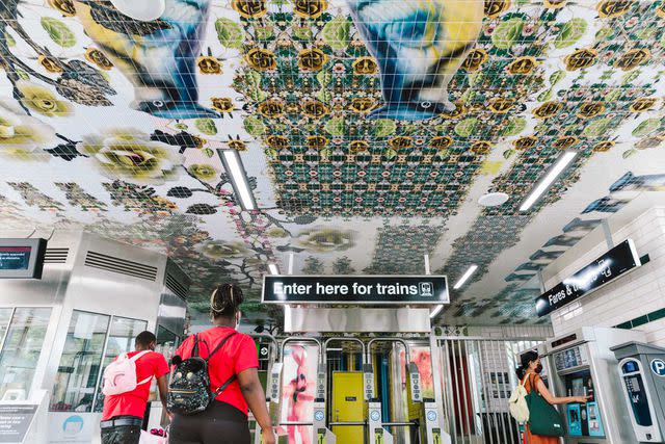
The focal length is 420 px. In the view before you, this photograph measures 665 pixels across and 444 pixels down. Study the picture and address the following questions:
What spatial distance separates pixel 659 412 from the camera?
3836mm

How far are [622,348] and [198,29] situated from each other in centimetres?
483

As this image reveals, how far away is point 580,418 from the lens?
180 inches

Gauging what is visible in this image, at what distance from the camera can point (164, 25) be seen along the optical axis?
275cm

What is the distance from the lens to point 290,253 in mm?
6617

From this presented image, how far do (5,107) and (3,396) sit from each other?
3.65 meters

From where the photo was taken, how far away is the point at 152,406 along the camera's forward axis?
5.90 metres

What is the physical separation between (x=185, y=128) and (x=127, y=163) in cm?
98

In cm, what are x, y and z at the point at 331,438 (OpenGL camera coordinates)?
(-1, -302, -592)

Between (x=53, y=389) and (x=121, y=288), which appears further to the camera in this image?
(x=121, y=288)

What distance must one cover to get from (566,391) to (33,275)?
6.67 meters

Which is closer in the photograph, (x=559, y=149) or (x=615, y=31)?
(x=615, y=31)

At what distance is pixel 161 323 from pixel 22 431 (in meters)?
2.21

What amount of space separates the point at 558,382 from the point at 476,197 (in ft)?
8.29

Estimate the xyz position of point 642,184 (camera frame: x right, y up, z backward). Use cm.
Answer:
(333, 40, -454)

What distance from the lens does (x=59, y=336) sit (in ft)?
17.7

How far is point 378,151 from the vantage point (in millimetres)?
4020

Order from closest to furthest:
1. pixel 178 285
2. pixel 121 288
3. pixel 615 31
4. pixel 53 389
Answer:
pixel 615 31
pixel 53 389
pixel 121 288
pixel 178 285

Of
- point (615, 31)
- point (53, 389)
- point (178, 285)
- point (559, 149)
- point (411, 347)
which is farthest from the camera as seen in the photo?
point (411, 347)

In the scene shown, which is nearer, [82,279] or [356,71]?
[356,71]

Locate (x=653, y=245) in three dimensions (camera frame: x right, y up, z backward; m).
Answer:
(3.67, -0.27, -4.85)

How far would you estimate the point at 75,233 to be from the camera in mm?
5914

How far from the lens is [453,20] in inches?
106
